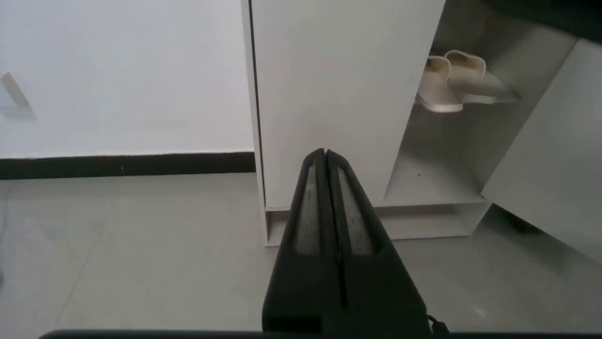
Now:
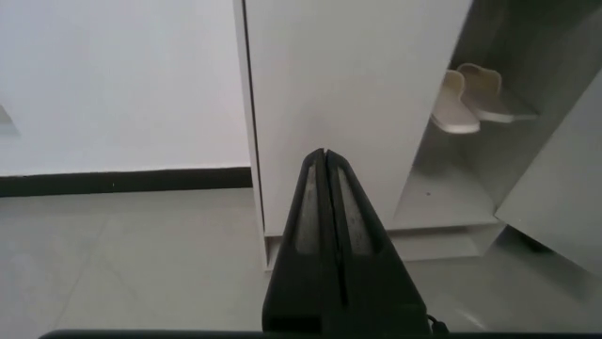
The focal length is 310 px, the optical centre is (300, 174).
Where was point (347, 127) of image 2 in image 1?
[340, 103]
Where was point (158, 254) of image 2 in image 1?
[164, 232]
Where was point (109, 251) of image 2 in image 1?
[118, 229]
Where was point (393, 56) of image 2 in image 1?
[380, 36]
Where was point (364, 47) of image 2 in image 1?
[354, 28]
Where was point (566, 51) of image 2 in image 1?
[542, 37]
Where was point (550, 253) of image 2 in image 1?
[537, 233]
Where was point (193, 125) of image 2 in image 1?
[197, 111]
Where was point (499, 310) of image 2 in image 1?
[485, 283]
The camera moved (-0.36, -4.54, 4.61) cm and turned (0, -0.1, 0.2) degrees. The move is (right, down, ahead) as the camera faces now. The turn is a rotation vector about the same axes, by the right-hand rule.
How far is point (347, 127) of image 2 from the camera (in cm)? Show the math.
In image 1: (340, 103)
Lens distortion: small
With the camera's turn undone = (340, 103) rotated by (0, 0.1, -0.2) degrees = (340, 103)
Disparity in y = 103 - 127 = -24 px
Pixels from centre = 103 - 174 = -71 px
Depth = (focal length * move down - pixels from centre * move ahead) / disparity = (310 * (-4.54) - (-71) * 4.61) / (-24) = (-1407.4 - (-327.31)) / (-24) = -1080.09 / (-24) = 45.0 cm
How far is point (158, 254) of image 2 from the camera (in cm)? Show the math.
In image 1: (164, 232)
Lens distortion: small
With the camera's turn undone = (164, 232) rotated by (0, 0.1, -0.2) degrees = (165, 232)
Disparity in y = 232 - 254 = -22 px
Pixels from centre = 232 - 174 = 58 px
Depth = (focal length * move down - pixels from centre * move ahead) / disparity = (310 * (-4.54) - 58 * 4.61) / (-22) = (-1407.4 - 267.38) / (-22) = -1674.78 / (-22) = 76.1 cm
